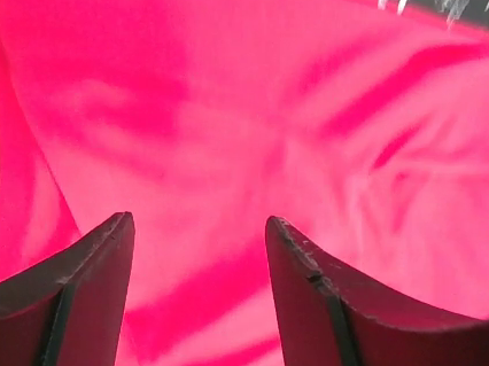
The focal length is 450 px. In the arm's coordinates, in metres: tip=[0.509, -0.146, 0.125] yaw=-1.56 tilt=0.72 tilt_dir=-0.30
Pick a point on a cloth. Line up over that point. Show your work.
Cloth: at (204, 96)
Spot straight below the gripper: (153, 172)
Error right in the image ≈ 0.027 m
Error up in the image ≈ 0.042 m
Image right, in the arm's axes = (cos(yaw), sin(yaw)) = (cos(-1.56), sin(-1.56)) = (0.011, -1.000)
Image up, in the arm's axes = (-sin(yaw), cos(yaw)) = (1.000, 0.011)
Move = error right * image right + error up * image up = 0.027 * (0.011, -1.000) + 0.042 * (1.000, 0.011) = (0.042, -0.027) m
New position = tip + move = (0.509, -0.146) + (0.042, -0.027) = (0.551, -0.173) m
Length of the move = sqrt(0.042^2 + (-0.027)^2) = 0.050 m
Lined up to begin with (within 0.02 m)? 0.050 >= 0.02, so no
